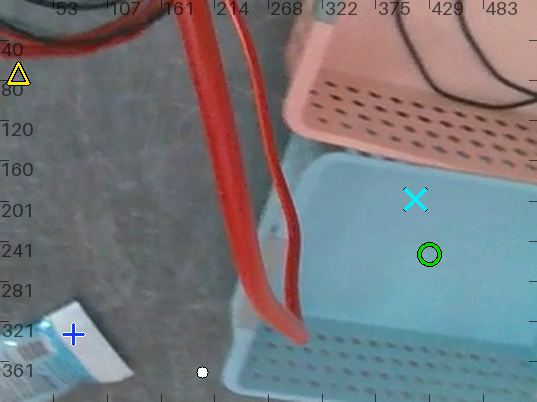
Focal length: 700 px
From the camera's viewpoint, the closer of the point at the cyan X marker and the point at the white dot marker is the point at the cyan X marker.
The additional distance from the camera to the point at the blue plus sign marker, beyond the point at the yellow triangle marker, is 12.2 centimetres.
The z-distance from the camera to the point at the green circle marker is 56.2 centimetres.
